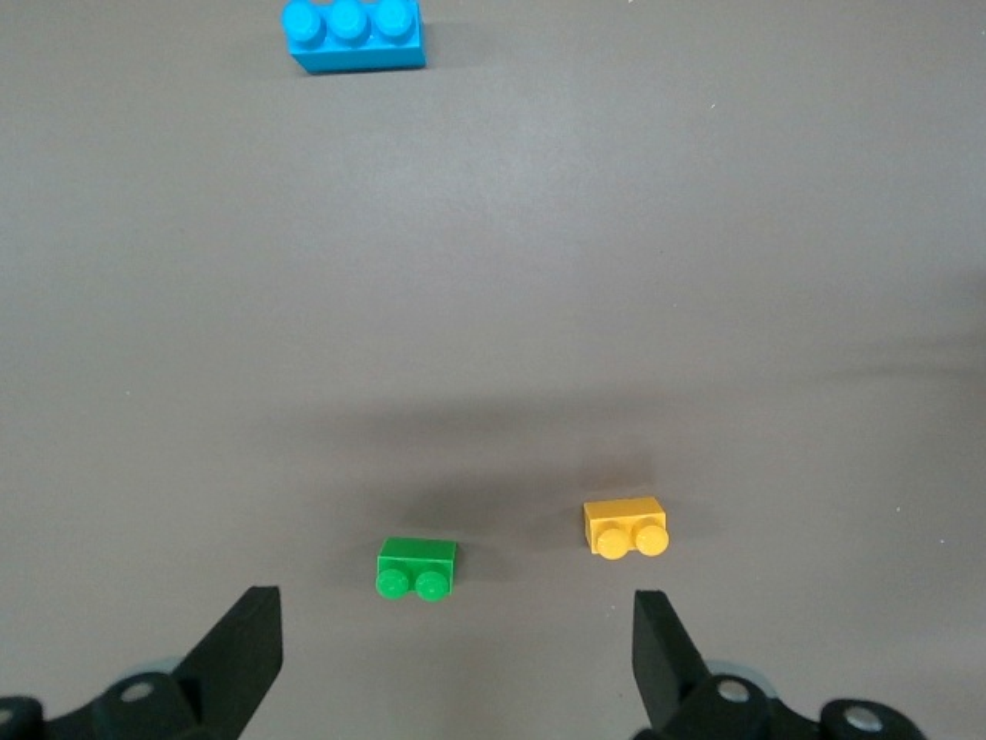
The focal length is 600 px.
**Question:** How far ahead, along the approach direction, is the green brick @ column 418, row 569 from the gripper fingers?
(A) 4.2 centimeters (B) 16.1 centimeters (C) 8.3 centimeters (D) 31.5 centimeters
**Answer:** D

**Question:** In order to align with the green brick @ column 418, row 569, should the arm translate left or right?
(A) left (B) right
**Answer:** A

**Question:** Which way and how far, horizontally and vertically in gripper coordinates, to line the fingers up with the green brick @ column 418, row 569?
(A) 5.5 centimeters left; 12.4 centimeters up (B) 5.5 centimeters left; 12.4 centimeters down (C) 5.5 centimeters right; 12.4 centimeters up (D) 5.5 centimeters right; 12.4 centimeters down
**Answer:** B

